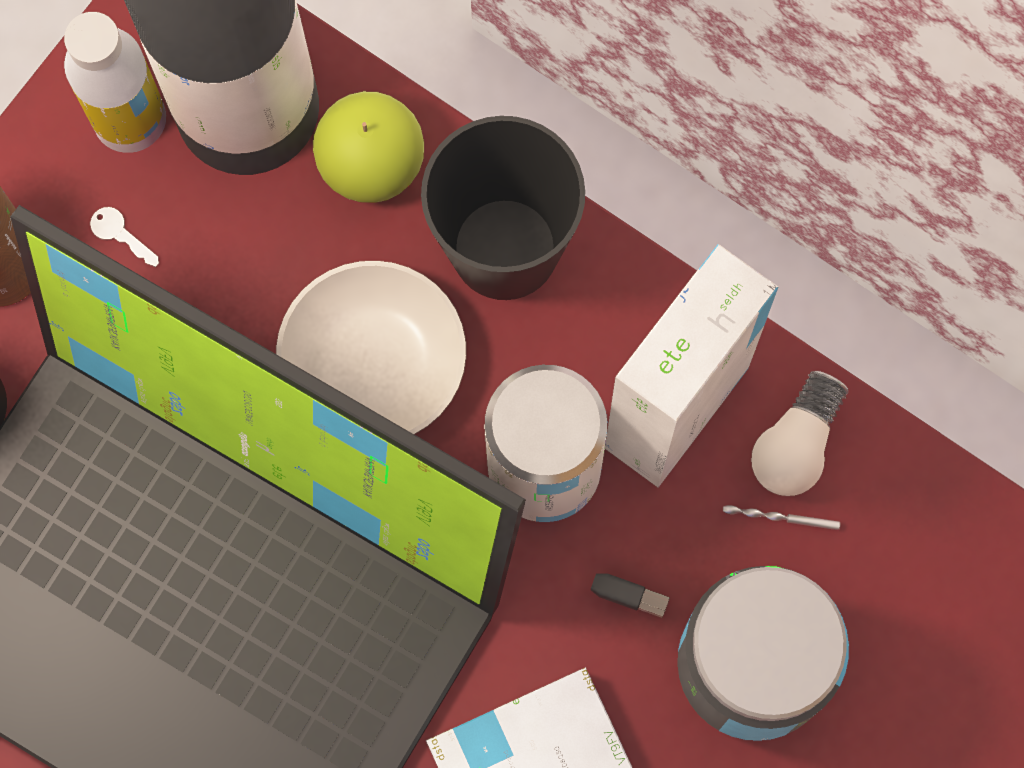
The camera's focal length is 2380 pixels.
<question>When you look at this picture and think about how far things are from the camera, which would you say is nearer, the box at <688, 364> or the cup at <503, 203>?</question>
<answer>The box.</answer>
<question>Check whether the distance from the camera to the bowl at <378, 340> is below 11 feet. Return a boolean.</question>
<answer>True</answer>
<question>I want to know how far the key at <117, 232> is from the camera. I need it in feet.</question>
<answer>4.7 feet.</answer>
<question>The surface at <213, 438> closer than the surface at <912, 402>? Return a boolean.</question>
<answer>True</answer>
<question>Which of the two, the surface at <453, 759> or the surface at <583, 157>, is further from the camera?</question>
<answer>The surface at <583, 157>.</answer>
<question>Give me the depth of the surface at <346, 495>. I need it in feet.</question>
<answer>4.3 feet.</answer>
